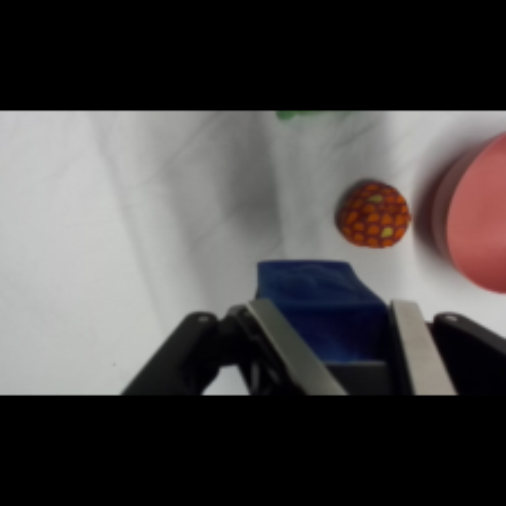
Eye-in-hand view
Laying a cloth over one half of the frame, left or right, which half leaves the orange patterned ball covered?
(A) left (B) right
B
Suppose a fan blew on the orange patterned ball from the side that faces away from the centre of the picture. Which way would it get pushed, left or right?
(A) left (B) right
A
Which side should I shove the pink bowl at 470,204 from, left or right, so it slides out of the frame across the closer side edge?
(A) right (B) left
B
